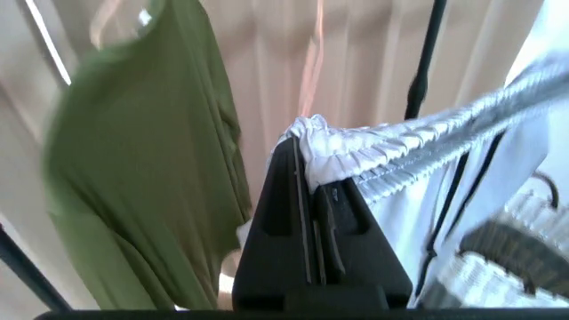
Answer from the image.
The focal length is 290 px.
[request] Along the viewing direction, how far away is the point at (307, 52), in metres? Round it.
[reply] 0.75 metres
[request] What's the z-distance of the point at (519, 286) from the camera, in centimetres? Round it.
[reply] 63 centimetres
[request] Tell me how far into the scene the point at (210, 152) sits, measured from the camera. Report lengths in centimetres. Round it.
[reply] 47 centimetres
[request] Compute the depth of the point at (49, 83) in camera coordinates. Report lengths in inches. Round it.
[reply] 22 inches
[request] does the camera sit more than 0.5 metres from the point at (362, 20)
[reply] yep
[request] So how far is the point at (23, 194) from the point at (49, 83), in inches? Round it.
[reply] 12 inches
